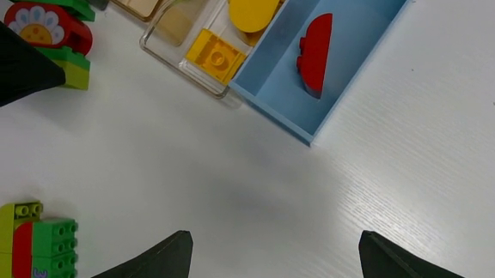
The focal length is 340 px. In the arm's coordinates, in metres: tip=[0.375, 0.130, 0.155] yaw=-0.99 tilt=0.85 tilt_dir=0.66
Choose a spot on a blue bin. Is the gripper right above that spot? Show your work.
Blue bin: at (363, 5)
Going straight down, the gripper lands at: (293, 211)
Error right in the image ~ 0.065 m
Error up in the image ~ 0.185 m
Image right, in the arm's axes = (cos(yaw), sin(yaw)) = (cos(-0.99), sin(-0.99)) = (0.549, -0.836)
Image up, in the arm's axes = (-sin(yaw), cos(yaw)) = (0.836, 0.549)
Move = error right * image right + error up * image up = 0.065 * (0.549, -0.836) + 0.185 * (0.836, 0.549) = (0.190, 0.047) m
Target = tip + move = (0.375, 0.130) + (0.190, 0.047) = (0.565, 0.177) m
Distance to move = sqrt(0.190**2 + 0.047**2) = 0.196 m
Lined up (within 0.02 m)? 0.196 >= 0.02, so no
